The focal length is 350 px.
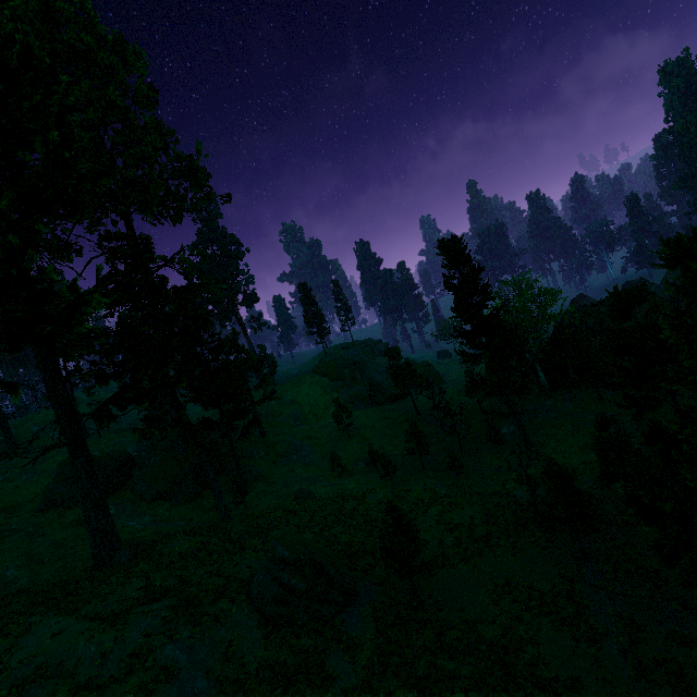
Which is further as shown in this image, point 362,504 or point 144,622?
point 362,504

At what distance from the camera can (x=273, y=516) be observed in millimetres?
33562

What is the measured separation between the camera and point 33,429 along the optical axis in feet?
192

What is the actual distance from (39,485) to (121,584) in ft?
93.1

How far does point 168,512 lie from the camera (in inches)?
1460

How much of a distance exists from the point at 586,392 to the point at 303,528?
3844 centimetres

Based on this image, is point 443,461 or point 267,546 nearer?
point 267,546

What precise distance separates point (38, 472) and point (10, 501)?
632 centimetres

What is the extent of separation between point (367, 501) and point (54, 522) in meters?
30.8

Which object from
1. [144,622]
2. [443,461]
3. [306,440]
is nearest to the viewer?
[144,622]

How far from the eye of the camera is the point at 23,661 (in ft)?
53.5

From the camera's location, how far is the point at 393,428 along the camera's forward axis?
168 ft

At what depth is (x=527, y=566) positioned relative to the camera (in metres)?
21.5

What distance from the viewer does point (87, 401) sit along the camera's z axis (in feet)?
249

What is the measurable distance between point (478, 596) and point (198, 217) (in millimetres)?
80427

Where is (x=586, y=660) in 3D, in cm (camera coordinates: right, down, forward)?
(1055, 1384, 1545)

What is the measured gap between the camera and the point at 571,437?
121 feet

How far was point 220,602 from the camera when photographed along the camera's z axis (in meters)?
20.1

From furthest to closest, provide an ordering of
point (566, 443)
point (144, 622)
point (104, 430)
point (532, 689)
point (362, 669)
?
point (104, 430)
point (566, 443)
point (144, 622)
point (362, 669)
point (532, 689)

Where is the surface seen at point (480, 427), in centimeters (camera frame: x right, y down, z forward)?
(1745, 1041, 4597)

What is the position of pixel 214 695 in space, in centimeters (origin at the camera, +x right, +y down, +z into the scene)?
(-593, 1530, 1538)

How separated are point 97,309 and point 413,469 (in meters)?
34.4

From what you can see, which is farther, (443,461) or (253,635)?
(443,461)
